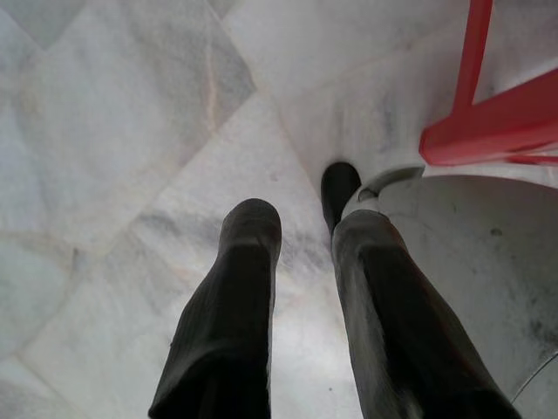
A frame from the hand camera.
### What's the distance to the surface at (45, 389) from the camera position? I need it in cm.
74.1

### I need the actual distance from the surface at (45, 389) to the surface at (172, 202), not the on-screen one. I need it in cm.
49.2

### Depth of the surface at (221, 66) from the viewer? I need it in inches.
24.1

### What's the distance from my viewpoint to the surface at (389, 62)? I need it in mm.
587

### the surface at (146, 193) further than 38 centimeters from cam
yes

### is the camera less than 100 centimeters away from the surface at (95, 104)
yes

